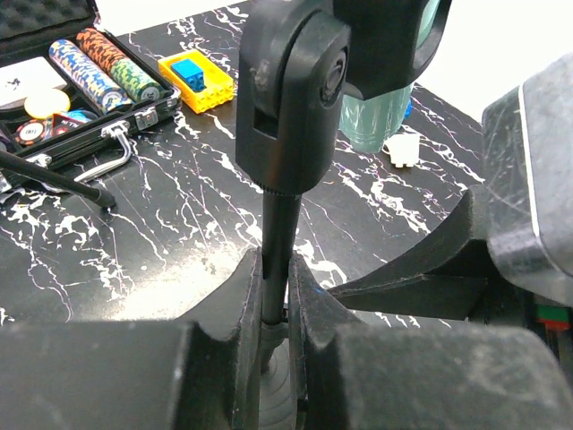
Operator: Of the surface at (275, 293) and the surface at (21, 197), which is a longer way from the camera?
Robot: The surface at (21, 197).
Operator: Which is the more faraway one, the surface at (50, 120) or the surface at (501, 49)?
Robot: The surface at (501, 49).
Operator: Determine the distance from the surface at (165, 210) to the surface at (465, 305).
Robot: 324 millimeters.
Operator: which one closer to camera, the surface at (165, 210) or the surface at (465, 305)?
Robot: The surface at (465, 305).
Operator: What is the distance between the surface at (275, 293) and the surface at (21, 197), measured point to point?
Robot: 379 millimeters.
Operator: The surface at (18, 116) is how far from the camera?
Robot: 437 millimeters.
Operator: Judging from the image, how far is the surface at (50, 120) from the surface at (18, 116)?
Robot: 53 millimeters.
